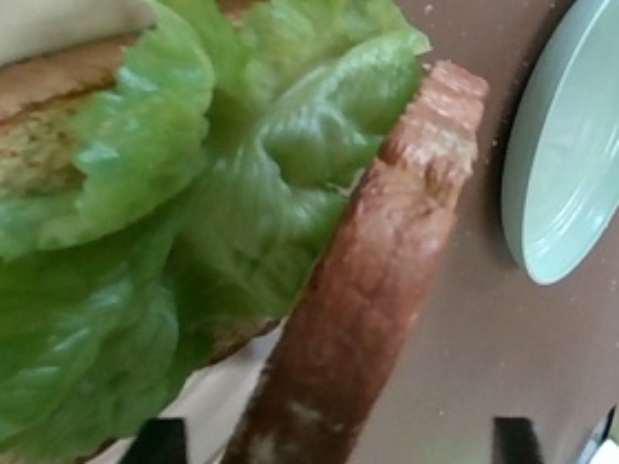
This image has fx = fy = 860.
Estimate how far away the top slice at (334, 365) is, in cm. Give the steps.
True size: about 2.1 cm
Edges: (282, 340), (383, 389)
Size in the image = sqrt((383 - 282)^2 + (389 - 340)^2) = 112 px
Depth = focal length * true size / size in the image = 860 * 2.1 / 112 = 16.1 cm
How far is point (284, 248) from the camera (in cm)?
24.0
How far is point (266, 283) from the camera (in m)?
0.243
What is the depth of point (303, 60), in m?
0.241
